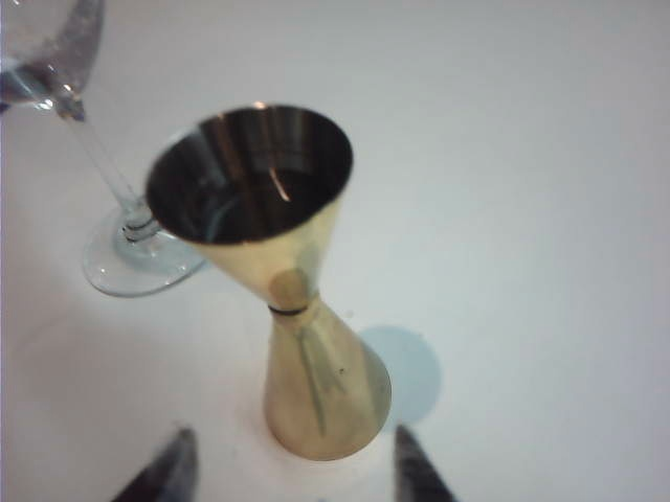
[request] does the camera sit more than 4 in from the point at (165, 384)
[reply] Yes.
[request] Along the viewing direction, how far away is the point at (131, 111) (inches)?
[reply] Roughly 13.7 in from the viewpoint.
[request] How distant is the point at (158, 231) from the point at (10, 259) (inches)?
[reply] Straight line: 3.6 in.
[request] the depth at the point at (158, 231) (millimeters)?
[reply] Maybe 250 mm.
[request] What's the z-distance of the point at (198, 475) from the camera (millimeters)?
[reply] It's about 181 mm away.
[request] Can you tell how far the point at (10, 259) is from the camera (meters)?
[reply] Depth: 0.266 m.
